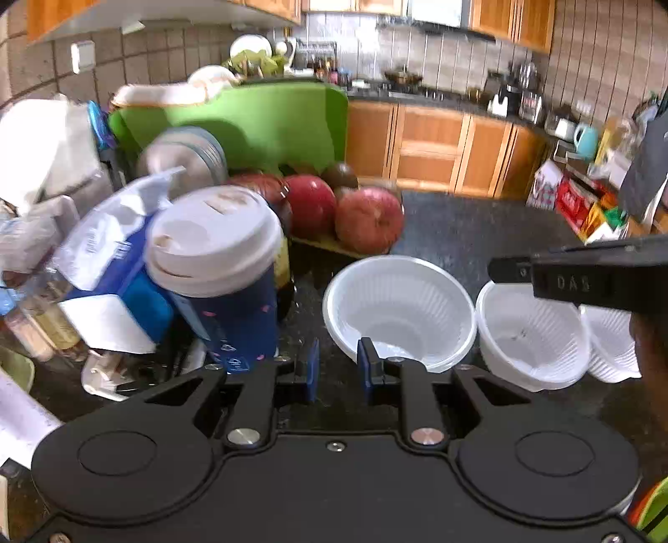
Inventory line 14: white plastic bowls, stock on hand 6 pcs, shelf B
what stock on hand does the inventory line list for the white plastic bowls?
The line lists 6 pcs on hand.
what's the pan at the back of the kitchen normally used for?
cooking food
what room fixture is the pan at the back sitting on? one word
Stove
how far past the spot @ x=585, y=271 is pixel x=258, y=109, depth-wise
around 30.9 cm
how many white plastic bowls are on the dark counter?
There are three white plastic bowls.
